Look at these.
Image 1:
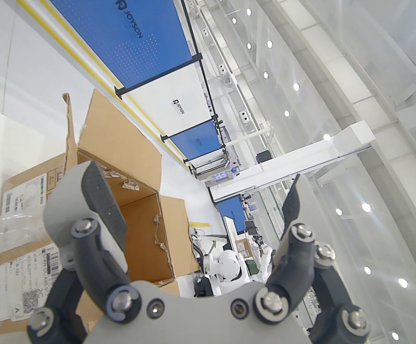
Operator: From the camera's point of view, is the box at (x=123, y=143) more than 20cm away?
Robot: yep
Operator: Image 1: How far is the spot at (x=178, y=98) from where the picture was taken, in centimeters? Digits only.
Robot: 290
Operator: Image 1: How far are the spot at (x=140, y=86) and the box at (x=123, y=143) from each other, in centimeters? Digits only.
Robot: 243
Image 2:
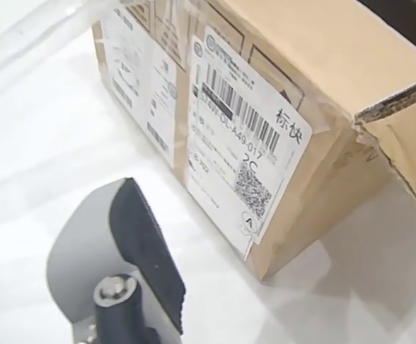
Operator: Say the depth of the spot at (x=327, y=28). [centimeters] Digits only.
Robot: 15
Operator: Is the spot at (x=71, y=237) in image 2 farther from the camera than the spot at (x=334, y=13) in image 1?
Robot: nope
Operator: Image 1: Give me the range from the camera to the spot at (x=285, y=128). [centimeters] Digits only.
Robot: 688
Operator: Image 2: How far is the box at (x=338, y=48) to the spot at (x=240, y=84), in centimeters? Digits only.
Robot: 5
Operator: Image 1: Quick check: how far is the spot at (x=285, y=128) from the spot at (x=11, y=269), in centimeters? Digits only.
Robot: 741
